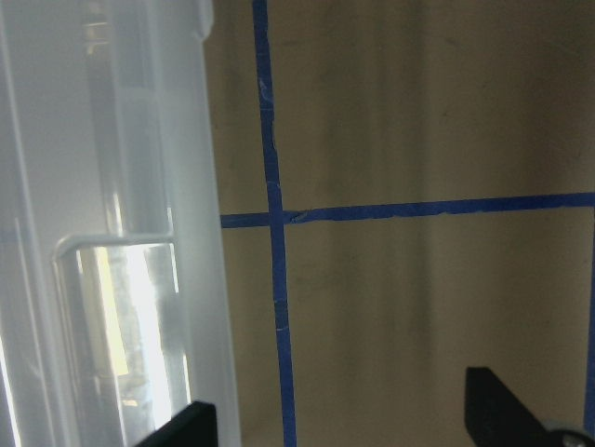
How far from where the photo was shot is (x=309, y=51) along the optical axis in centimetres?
29.8

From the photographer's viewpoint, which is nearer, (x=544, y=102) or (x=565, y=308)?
(x=544, y=102)

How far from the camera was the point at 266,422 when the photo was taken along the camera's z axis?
1.119 ft

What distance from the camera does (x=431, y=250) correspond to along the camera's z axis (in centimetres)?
32.0

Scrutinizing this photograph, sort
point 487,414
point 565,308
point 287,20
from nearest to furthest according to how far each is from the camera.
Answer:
point 487,414 → point 287,20 → point 565,308

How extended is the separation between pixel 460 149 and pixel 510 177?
0.139ft

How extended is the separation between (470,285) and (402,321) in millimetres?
58

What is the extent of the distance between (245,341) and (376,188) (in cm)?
15.1

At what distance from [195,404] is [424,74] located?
257 mm

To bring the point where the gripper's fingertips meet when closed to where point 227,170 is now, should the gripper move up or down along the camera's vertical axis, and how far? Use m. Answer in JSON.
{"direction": "up", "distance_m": 0.095}

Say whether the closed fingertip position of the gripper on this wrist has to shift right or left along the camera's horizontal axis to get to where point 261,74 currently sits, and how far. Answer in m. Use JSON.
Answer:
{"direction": "left", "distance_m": 0.038}

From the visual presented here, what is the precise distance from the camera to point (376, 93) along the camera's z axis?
0.992 feet

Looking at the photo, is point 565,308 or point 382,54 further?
point 565,308

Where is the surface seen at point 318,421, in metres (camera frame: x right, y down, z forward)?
(0.015, 0.156, 0.341)

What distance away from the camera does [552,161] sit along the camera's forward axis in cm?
31.0

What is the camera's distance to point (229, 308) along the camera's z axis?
326 millimetres

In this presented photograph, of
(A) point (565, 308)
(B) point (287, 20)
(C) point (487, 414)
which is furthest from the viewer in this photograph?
(A) point (565, 308)

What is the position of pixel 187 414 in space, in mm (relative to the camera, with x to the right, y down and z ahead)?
(-34, 58, 131)

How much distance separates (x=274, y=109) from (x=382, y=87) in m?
0.077

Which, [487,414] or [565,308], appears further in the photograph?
[565,308]

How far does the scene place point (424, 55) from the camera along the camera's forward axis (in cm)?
29.8

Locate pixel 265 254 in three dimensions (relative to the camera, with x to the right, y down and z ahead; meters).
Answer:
(-0.025, 0.023, 0.320)

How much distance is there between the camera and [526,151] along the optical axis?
309mm

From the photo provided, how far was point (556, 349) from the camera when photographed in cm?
33.2

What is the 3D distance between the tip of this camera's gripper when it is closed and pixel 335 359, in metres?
0.180

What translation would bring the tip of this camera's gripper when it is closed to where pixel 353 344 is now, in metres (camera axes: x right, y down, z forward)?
(0.030, 0.035, 0.171)

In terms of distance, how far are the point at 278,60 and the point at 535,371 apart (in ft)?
0.995
